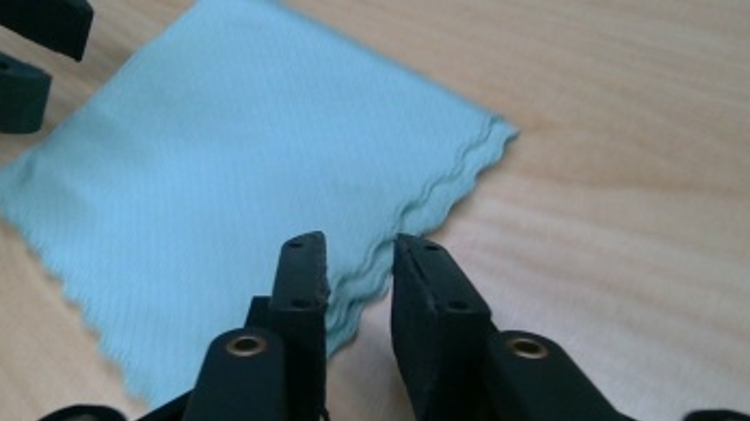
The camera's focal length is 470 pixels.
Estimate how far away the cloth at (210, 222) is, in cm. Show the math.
Actual size ~ 13.5 cm
Opposite edges: (90, 324), (397, 65)
Size in the image = sqrt((397 - 90)**2 + (324 - 65)**2) = 402 px
Distance from the camera = focal length * actual size / size in the image = 470 * 13.5 / 402 = 15.8 cm
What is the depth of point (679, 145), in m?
0.137
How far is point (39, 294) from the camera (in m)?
0.145
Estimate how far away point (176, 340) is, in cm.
11.7
